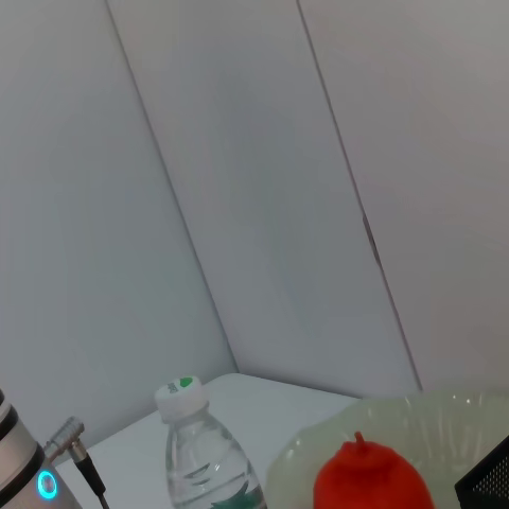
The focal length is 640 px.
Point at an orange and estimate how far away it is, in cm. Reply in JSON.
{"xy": [373, 480], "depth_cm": 46.5}
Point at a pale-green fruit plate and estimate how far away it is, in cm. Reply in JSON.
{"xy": [458, 417], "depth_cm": 55.3}
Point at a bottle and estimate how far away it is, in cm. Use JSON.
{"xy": [198, 457], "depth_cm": 41.2}
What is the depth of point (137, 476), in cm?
74.7
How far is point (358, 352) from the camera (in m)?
0.715
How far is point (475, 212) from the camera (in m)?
0.514
